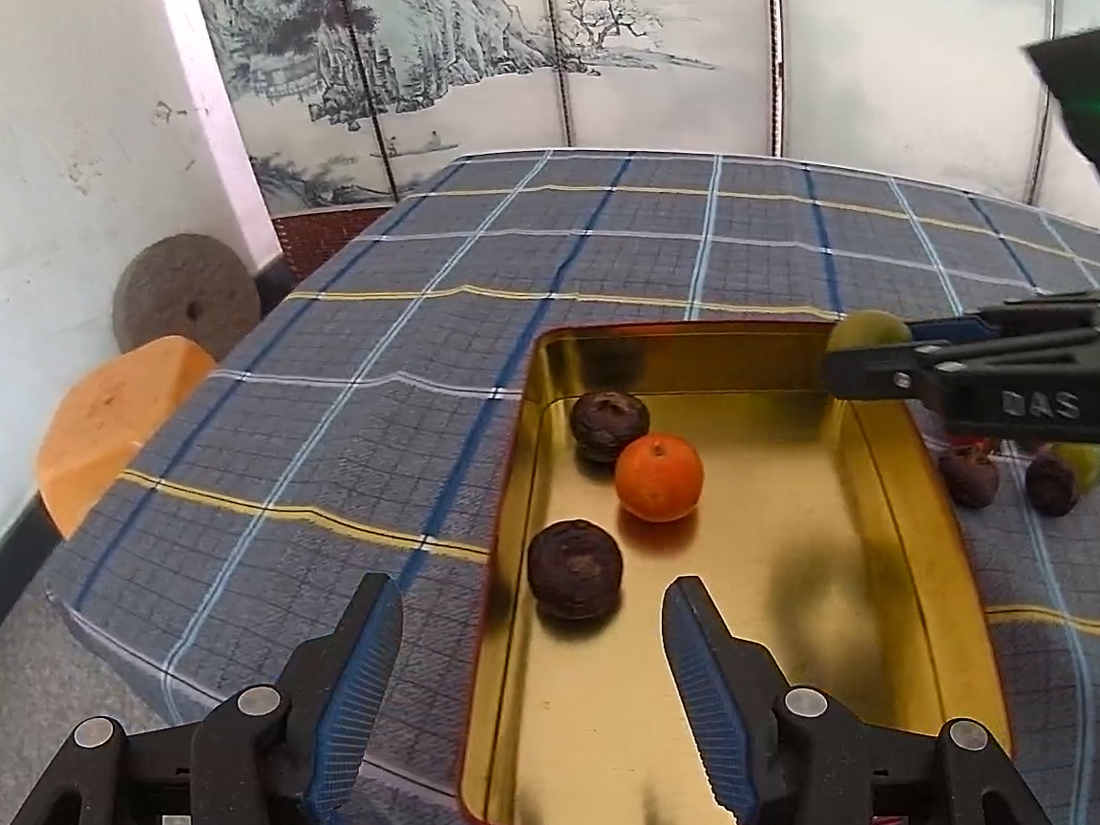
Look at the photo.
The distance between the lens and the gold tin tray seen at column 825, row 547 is 0.236 m.
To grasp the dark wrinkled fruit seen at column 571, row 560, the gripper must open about 0.037 m.
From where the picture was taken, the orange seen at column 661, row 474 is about 0.244 m away.
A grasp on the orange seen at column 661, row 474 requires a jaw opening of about 0.039 m.
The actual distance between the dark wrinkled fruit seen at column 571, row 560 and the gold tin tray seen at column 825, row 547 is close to 0.117 m.
